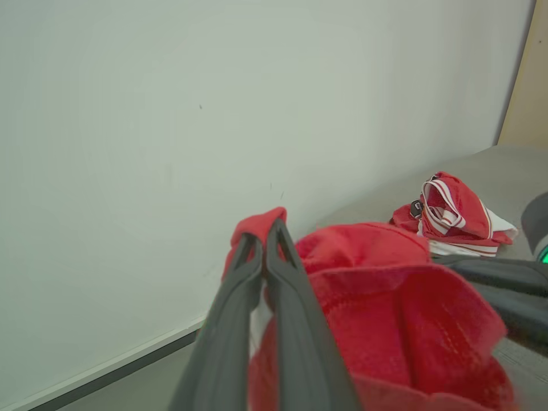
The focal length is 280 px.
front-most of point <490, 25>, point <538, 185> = point <538, 185>
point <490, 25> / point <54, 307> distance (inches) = 61.4
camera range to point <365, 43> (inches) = 27.8
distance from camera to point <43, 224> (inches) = 17.3
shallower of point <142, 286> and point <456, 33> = point <142, 286>
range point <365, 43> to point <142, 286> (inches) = 31.1
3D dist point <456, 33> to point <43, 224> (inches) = 48.4
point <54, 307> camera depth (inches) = 19.2
